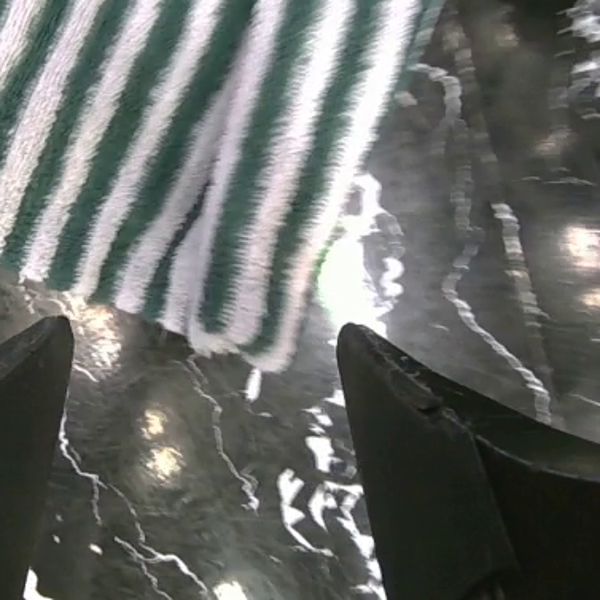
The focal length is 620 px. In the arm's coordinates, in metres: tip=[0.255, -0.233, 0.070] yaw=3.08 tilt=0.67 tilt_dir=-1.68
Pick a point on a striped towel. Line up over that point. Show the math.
Striped towel: pixel (116, 85)
Spot straight below the gripper: (201, 310)
Gap right in the picture ≈ -0.025 m
Gap up in the picture ≈ 0.063 m
Picture right, in the arm's axes = (cos(yaw), sin(yaw)) = (cos(3.08), sin(3.08)) = (-0.998, 0.062)
Picture up, in the arm's axes = (-sin(yaw), cos(yaw)) = (-0.062, -0.998)
Move = gap right × picture right + gap up × picture up = -0.025 × (-0.998, 0.062) + 0.063 × (-0.062, -0.998) = (0.021, -0.064) m
New position = tip + move = (0.255, -0.233) + (0.021, -0.064) = (0.276, -0.297) m
Distance to move = √(0.021² + (-0.064)²) = 0.067 m
Lined up before the move (within 0.02 m)? 0.067 ≥ 0.02, so no
